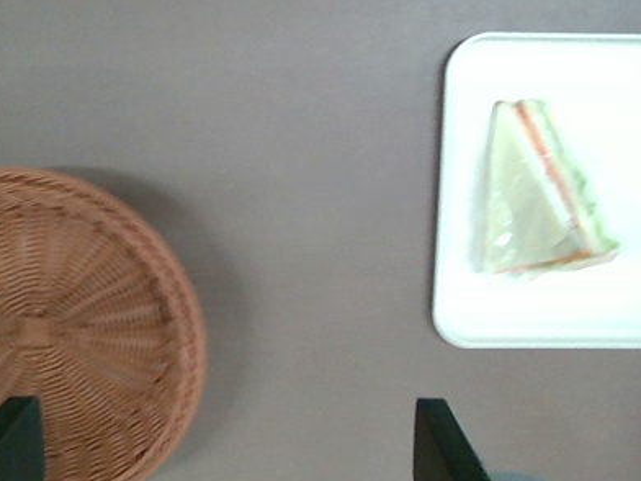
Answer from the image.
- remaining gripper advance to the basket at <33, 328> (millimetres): 365
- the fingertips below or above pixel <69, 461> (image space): above
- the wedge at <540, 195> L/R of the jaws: right
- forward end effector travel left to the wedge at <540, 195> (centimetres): 30
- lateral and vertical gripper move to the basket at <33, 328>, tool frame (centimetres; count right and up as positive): -20, -12
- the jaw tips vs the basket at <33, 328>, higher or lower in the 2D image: lower
